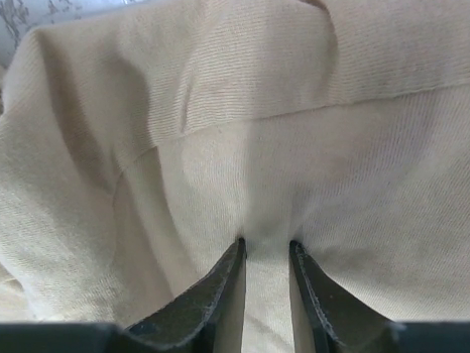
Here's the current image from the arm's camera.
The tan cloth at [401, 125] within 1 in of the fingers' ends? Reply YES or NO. NO
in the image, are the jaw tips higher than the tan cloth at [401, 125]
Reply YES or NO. NO
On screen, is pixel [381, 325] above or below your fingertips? below
